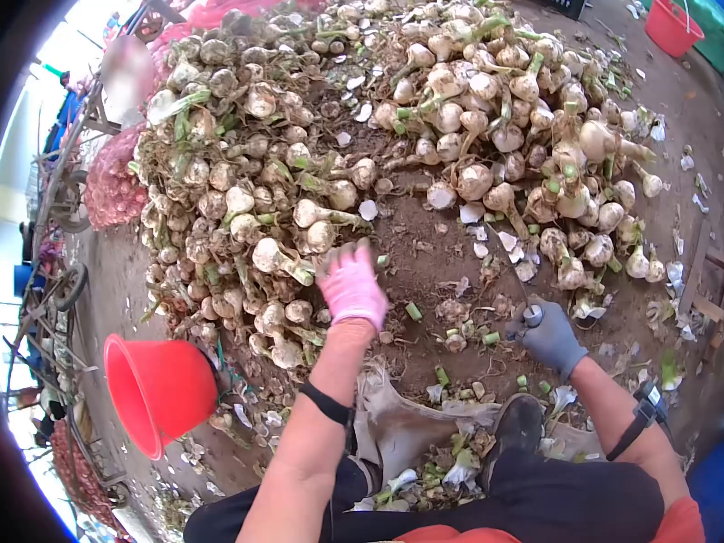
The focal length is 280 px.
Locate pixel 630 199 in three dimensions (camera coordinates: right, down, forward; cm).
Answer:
(47.3, -13.1, 30.8)

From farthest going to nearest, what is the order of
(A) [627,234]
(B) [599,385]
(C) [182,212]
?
1. (C) [182,212]
2. (A) [627,234]
3. (B) [599,385]

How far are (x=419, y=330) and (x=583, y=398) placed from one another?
301mm

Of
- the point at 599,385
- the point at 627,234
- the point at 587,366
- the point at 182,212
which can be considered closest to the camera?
the point at 599,385

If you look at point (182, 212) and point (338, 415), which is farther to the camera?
point (182, 212)

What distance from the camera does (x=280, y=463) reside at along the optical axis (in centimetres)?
23.1

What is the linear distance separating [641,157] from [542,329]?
11.24 inches

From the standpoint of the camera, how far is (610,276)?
1.225 ft

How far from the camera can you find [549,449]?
1.162 ft

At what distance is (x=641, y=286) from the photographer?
34.2 cm

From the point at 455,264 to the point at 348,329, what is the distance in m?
0.234

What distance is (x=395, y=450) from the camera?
0.445 m

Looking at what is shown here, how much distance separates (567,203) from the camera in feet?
1.080

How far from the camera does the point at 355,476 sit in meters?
0.414

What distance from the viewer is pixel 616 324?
36.0cm

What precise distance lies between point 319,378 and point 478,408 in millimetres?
288

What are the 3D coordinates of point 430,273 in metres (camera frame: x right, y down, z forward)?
(0.120, 0.003, 0.477)

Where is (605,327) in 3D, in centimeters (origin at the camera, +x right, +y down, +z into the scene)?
(45.7, 11.2, 37.1)

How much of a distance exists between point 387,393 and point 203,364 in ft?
1.486

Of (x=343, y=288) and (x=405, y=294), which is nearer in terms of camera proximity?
(x=343, y=288)

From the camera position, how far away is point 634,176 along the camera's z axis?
347mm

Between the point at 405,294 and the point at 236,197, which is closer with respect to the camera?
the point at 236,197

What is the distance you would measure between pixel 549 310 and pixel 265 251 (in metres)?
0.444
